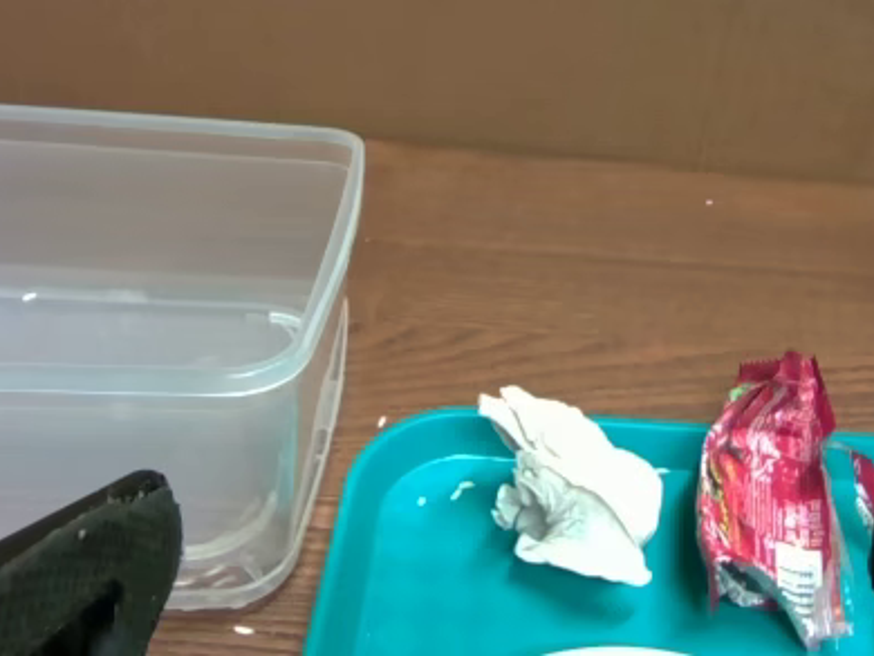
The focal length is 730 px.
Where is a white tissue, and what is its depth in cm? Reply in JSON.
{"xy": [579, 502], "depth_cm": 25.9}
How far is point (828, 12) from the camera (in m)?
0.571
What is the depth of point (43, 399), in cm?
19.3
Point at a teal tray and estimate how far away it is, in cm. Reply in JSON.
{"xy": [429, 589], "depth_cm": 26.1}
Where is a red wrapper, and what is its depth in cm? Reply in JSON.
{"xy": [767, 529], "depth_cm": 28.3}
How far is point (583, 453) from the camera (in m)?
0.273
